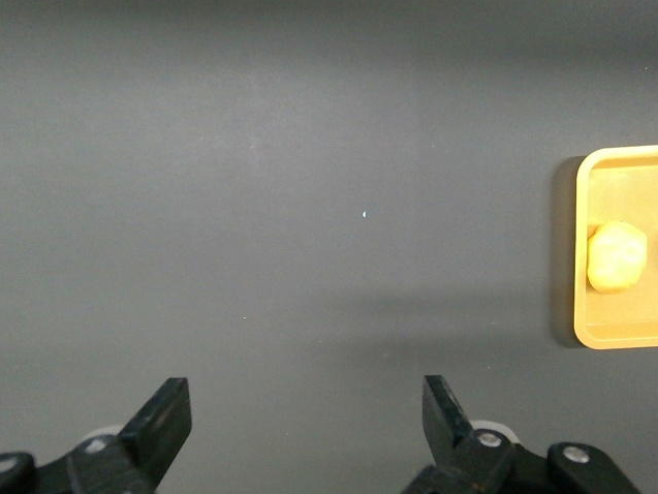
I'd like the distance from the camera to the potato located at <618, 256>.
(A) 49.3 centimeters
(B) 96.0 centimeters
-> A
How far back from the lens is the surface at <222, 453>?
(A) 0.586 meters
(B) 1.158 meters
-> A
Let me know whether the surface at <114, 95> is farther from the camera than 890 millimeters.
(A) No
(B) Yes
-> A
